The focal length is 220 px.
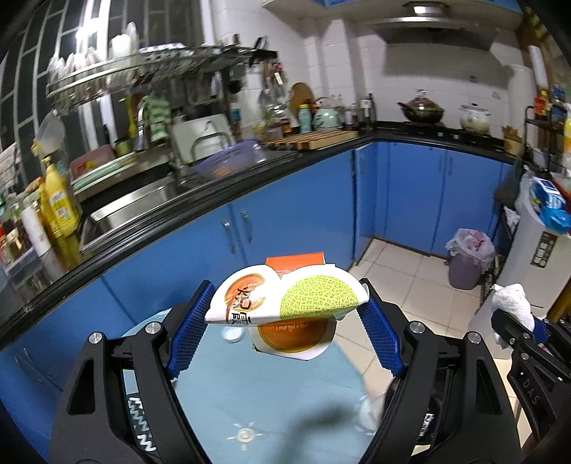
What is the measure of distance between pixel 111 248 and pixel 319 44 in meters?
1.84

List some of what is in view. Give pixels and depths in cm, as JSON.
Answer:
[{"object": "squashed melon-print carton", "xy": [286, 300], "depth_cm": 9.3}, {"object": "light-blue tablecloth", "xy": [250, 400], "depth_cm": 25.6}]

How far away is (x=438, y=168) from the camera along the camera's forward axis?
1000mm

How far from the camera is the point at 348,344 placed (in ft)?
2.92

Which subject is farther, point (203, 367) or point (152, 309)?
point (152, 309)

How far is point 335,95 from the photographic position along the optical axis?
4.760ft

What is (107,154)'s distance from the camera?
0.62 meters

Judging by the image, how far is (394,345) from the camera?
0.06 metres

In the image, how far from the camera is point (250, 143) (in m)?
0.75

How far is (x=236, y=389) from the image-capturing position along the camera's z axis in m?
0.28

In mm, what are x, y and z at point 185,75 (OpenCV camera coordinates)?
(-433, -676, 713)

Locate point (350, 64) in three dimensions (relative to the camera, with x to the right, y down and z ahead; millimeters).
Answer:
(493, -1233, 1245)

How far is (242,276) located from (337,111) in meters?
1.51

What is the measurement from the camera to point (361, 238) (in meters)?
1.33

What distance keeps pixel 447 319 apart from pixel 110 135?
1824 mm

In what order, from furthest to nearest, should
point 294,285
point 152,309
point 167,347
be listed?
point 152,309
point 294,285
point 167,347

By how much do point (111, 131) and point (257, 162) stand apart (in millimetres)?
680

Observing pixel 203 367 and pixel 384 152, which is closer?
pixel 203 367
